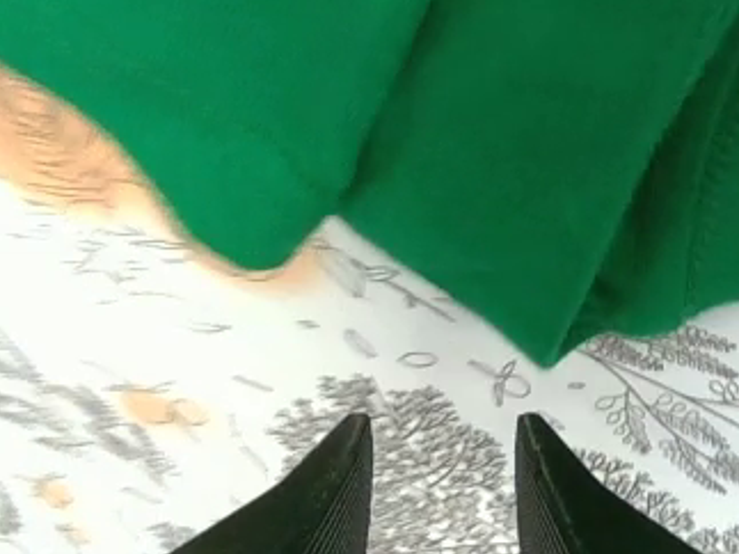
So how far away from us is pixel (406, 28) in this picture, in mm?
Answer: About 107 millimetres.
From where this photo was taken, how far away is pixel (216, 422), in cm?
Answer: About 21.4 centimetres.
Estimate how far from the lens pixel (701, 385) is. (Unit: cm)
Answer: About 16.1 centimetres.
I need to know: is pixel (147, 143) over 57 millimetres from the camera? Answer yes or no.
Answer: Yes.
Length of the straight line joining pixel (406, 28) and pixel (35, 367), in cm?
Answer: About 15.3 centimetres.
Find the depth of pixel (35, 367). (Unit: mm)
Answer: About 224 millimetres.
